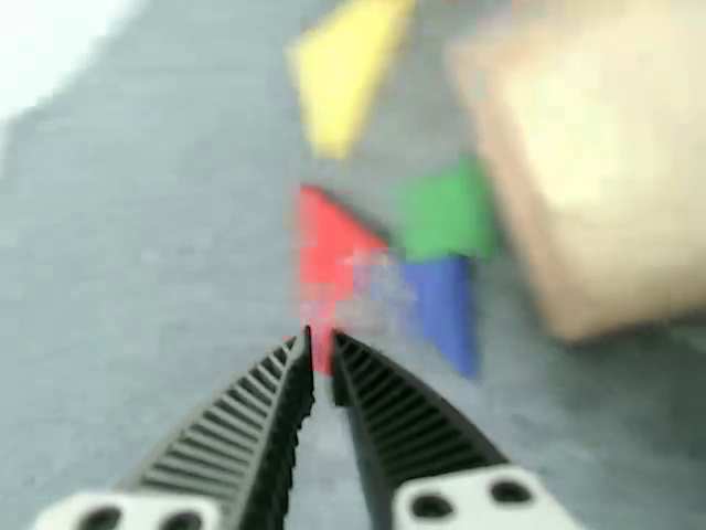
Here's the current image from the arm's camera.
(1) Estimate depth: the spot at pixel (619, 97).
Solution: ~18.1 centimetres.
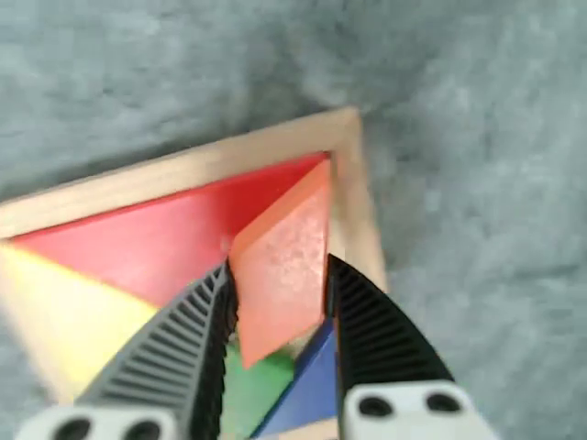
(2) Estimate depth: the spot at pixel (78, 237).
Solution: ~12.9 centimetres.
